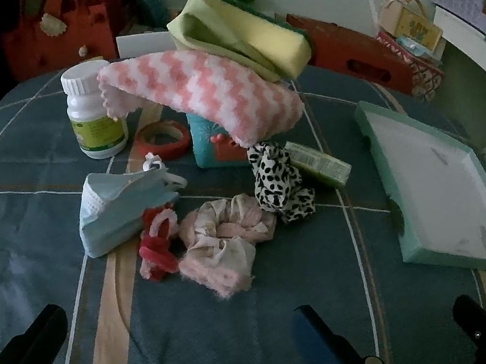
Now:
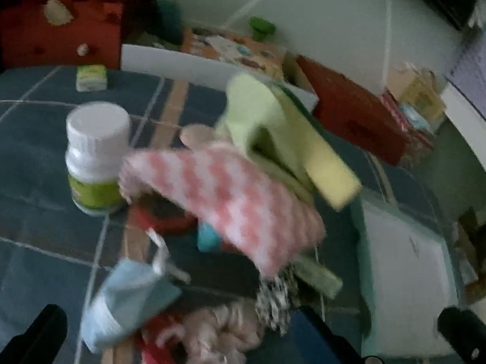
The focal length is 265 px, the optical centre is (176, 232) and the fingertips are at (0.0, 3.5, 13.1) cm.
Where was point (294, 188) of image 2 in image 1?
[252, 66]
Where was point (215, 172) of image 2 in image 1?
[167, 61]
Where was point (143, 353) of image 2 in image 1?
[141, 252]
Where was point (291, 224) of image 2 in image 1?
[251, 88]
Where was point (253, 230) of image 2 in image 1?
[212, 96]
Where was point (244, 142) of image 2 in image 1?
[180, 31]
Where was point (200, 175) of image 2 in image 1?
[154, 66]
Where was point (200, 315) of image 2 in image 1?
[197, 210]
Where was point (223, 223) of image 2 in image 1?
[186, 101]
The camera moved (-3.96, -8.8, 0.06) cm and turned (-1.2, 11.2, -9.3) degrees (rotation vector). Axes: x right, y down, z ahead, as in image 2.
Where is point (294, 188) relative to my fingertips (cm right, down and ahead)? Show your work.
In image 1: (252, 66)
Lens distortion: too large to triangulate
Estimated depth ≈ 16.8 cm
Right of the camera ≈ 8.1 cm
Down from the camera ≈ -3.0 cm
Offset = (right, down, depth) − fingertips = (8.1, -3.0, 16.8) − (0.0, 3.5, 13.1) = (8.1, -6.5, 3.7) cm
If I closed now, would that point be between the fingertips? no
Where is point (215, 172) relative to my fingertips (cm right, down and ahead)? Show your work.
In image 1: (167, 61)
Lens distortion: too large to triangulate
Estimated depth ≈ 14.9 cm
Right of the camera = (x − centre x) × depth ÷ focal length = (215 − 176) × 14.9 ÷ 265 = 2.2 cm
Down from the camera = (y − centre y) × depth ÷ focal length = (172 − 232) × 14.9 ÷ 265 = -3.4 cm
Offset = (right, down, depth) − fingertips = (2.2, -3.4, 14.9) − (0.0, 3.5, 13.1) = (2.2, -6.9, 1.8) cm
If I closed now, would that point be between the fingertips? no
